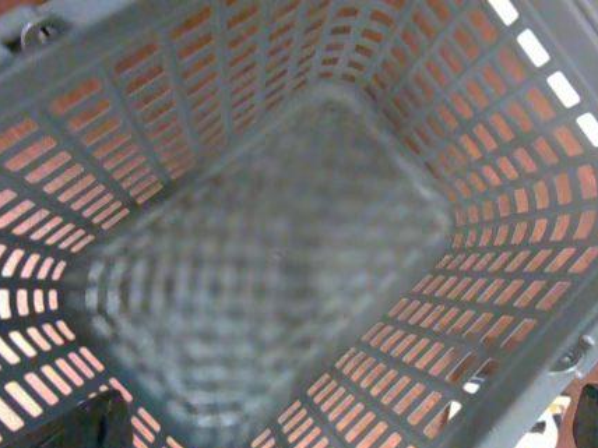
I need to center on the large grey plastic basket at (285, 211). Shift left or right?
Answer: left
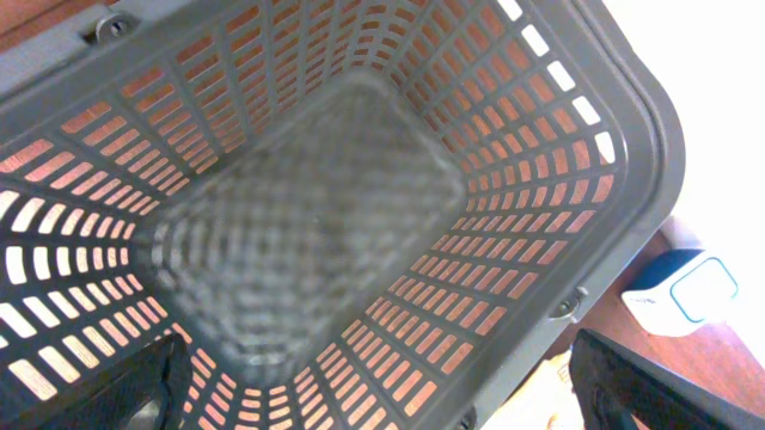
I need to center on the large grey plastic basket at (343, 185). Shift left or right?
Answer: left
